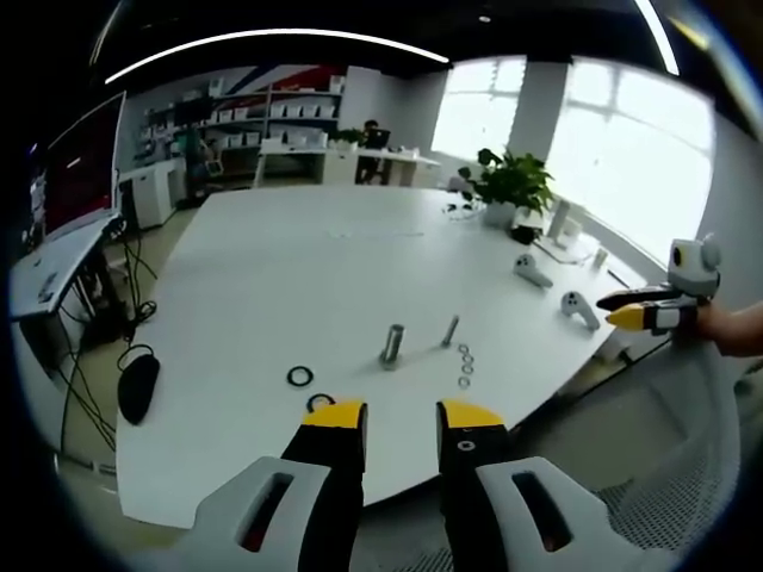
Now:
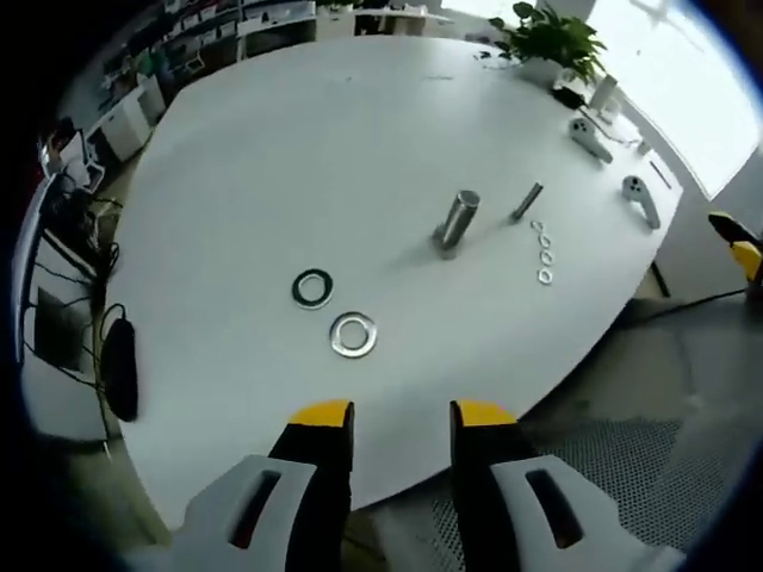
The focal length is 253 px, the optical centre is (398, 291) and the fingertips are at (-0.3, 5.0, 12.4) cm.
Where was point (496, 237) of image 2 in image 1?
[429, 357]
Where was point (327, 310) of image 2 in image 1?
[308, 390]
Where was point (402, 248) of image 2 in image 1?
[360, 360]
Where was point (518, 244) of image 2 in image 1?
[445, 362]
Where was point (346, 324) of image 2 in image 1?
[318, 401]
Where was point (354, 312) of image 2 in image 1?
[324, 395]
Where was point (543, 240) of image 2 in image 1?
[467, 358]
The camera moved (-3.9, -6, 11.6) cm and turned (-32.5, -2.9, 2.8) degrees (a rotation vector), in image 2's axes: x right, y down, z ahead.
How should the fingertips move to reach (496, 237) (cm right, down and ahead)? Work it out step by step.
Same point in image 1: (429, 357)
Lens distortion: too large to triangulate
Depth by eye ≈ 24.5 cm
Right of the camera ≈ 10.2 cm
Down from the camera ≈ -5.6 cm
From the fingertips = (right, down, depth) − fingertips = (10.2, -5.6, 24.5) − (-0.3, 5.0, 12.4) = (10.5, -10.6, 12.1) cm
Between the fingers? no
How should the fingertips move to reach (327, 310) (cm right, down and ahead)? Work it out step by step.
Same point in image 1: (308, 390)
Lens distortion: too large to triangulate
Depth by eye ≈ 19.9 cm
Right of the camera ≈ -5.8 cm
Down from the camera ≈ 1.5 cm
From the fingertips = (right, down, depth) − fingertips = (-5.8, 1.5, 19.9) − (-0.3, 5.0, 12.4) = (-5.5, -3.5, 7.5) cm
Between the fingers? no
